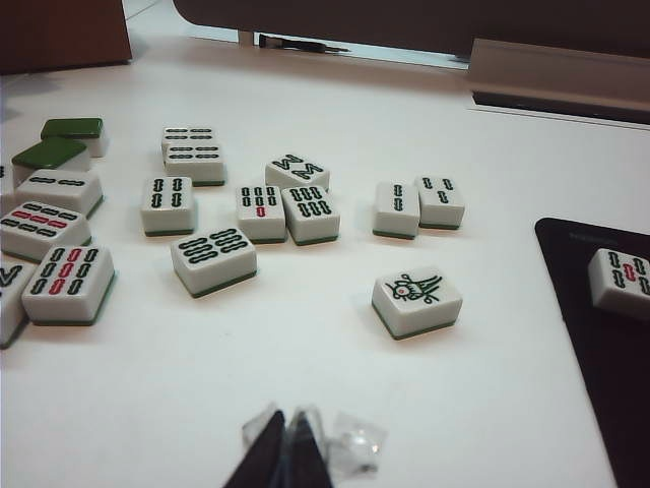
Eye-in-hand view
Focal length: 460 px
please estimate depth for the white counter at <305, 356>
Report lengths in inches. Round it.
Depth: 10 in.
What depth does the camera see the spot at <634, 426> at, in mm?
Looks like 231 mm.
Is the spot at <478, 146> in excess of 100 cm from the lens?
no
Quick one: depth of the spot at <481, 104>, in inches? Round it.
Estimated at 23 in.
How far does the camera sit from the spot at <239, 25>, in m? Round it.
It's about 0.67 m away.
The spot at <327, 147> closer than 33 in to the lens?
yes
